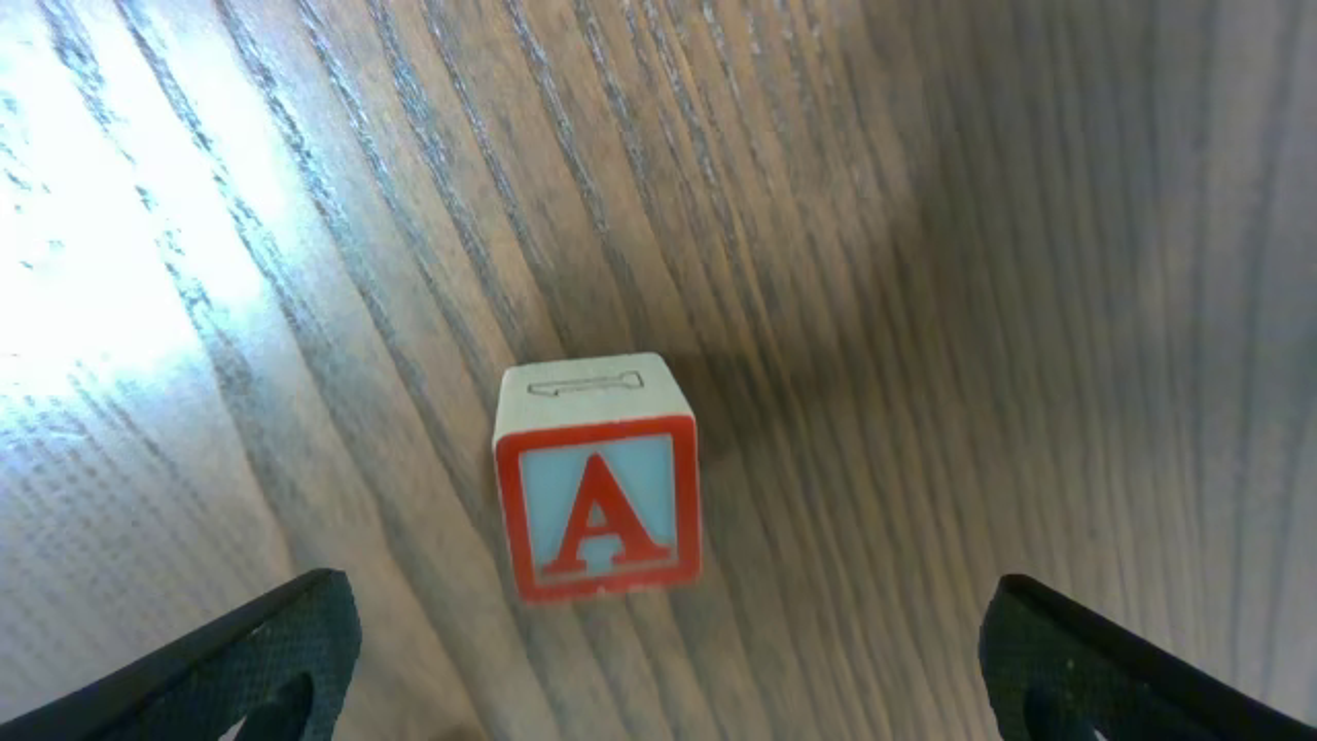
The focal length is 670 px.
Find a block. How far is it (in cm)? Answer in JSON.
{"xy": [597, 460], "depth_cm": 9.9}
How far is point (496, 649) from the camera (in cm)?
14.3
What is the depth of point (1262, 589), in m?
0.181
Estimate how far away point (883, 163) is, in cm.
12.4
